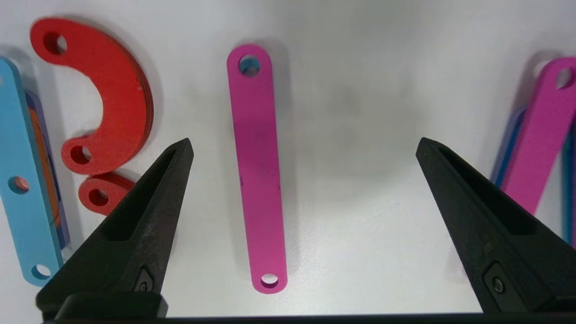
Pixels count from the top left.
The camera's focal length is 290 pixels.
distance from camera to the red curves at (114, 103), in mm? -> 133 millimetres
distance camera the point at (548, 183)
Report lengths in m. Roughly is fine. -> 0.16 metres
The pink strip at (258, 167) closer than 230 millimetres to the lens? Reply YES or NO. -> YES
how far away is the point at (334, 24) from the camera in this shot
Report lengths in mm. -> 132 millimetres
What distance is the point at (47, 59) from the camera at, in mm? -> 126 millimetres
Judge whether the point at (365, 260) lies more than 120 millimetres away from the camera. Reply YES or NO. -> YES
